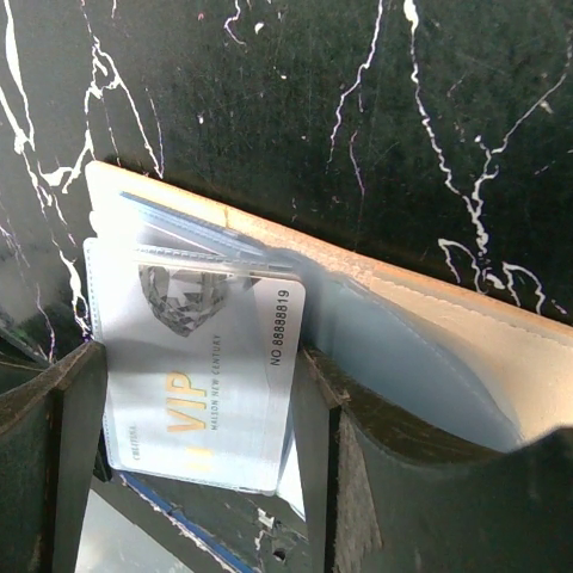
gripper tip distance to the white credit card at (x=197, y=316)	1.6 cm
